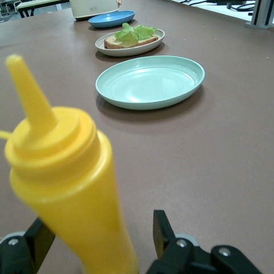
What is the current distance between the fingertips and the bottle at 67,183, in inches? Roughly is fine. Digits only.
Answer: 4
